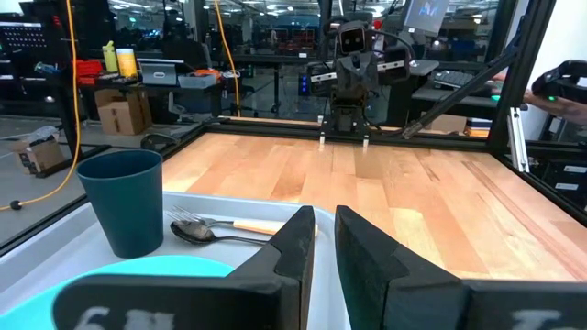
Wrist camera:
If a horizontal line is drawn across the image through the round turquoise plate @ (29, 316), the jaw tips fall above it.
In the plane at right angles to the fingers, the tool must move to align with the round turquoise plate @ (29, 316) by 23.6 centimeters to the left and 14.8 centimeters down.
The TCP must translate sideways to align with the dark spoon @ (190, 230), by 14.7 centimeters to the left.
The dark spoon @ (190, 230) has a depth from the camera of 38.1 centimeters.
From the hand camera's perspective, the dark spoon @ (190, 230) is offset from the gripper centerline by 15.0 centimeters down.
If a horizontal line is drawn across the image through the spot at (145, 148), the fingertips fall below it.
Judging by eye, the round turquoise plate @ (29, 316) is 24.9 centimeters from the camera.
